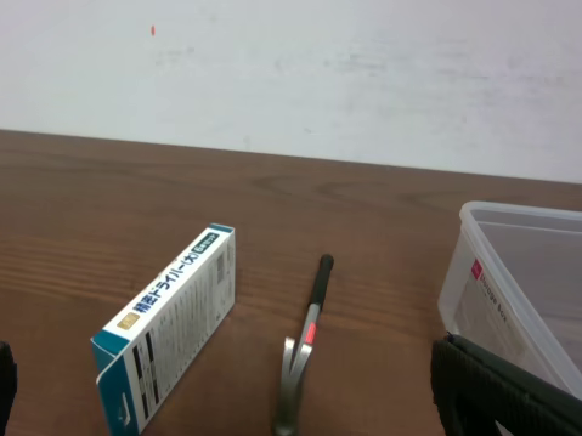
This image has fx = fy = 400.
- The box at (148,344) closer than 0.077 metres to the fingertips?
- No.
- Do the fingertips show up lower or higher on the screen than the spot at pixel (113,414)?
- Higher.
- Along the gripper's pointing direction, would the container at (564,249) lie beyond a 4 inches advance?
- Yes.
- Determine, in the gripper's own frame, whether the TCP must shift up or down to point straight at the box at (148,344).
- Down.
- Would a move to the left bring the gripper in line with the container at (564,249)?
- No.
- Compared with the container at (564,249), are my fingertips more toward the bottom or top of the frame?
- Bottom.
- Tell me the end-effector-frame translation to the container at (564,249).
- 0.254 metres right, 0.082 metres down, 0.190 metres forward.
